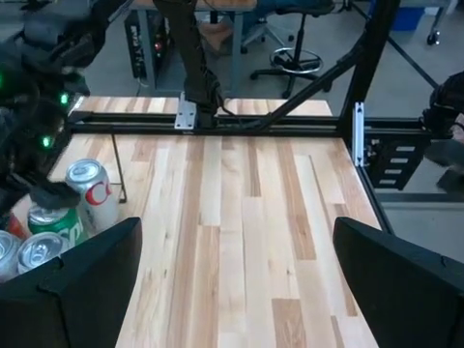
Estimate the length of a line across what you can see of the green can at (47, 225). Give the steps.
Physical size: about 7.2 cm
Opposite edges: (28, 224), (83, 228)
Apparent size = sqrt((83 - 28)^2 + (228 - 224)^2) = 55 px
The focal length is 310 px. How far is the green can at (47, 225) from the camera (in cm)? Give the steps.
Depth = focal length * physical size / apparent size = 310 * 7.2 / 55 = 40.6 cm
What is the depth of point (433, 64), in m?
2.794
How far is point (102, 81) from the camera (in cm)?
253.6
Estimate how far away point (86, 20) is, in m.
0.357
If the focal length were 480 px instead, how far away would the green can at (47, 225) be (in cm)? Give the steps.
Depth = focal length * physical size / apparent size = 480 * 7.2 / 55 = 62.8 cm
